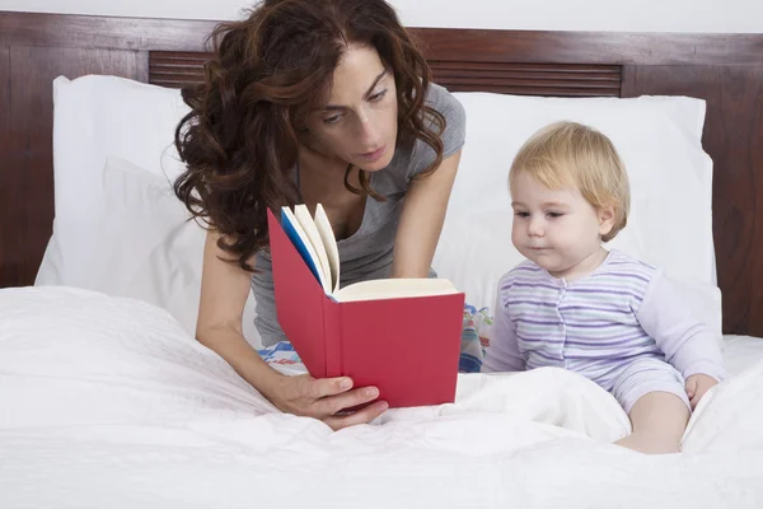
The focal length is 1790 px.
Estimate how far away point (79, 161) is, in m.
2.64
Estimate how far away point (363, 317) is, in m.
1.80
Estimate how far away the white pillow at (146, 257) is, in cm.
255.4
